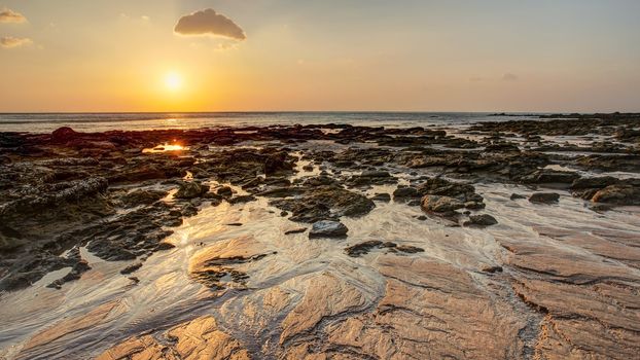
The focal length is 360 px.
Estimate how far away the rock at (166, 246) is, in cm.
675.0
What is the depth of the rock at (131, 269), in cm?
577.3
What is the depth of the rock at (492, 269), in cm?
539.6
